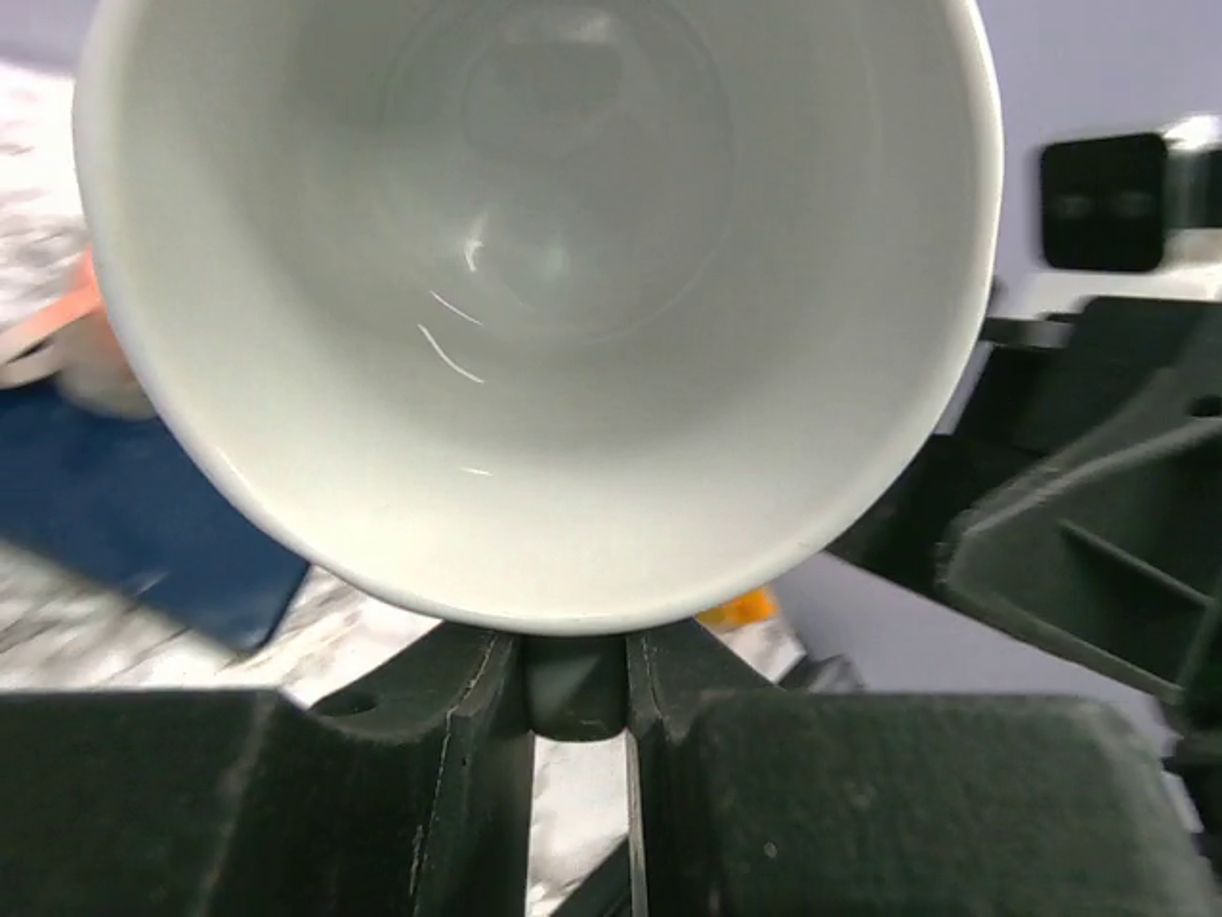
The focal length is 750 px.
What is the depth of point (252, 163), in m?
0.098
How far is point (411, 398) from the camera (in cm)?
12.1
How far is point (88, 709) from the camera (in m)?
0.034
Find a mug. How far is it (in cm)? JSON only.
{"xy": [554, 314], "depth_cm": 15.3}
